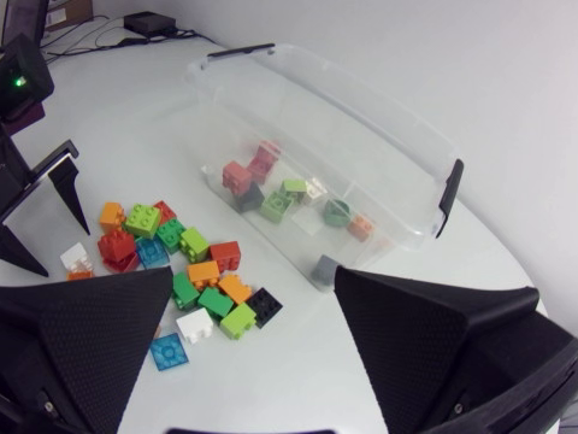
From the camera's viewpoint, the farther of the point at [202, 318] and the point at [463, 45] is the point at [463, 45].
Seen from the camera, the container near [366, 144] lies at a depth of 343mm.
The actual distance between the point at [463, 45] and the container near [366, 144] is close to 323mm.
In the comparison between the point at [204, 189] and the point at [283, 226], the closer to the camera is the point at [283, 226].
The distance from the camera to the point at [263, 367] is 254mm.
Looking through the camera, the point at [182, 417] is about 199mm away.
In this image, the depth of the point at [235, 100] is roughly 214mm.
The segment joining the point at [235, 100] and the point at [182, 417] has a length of 302mm.
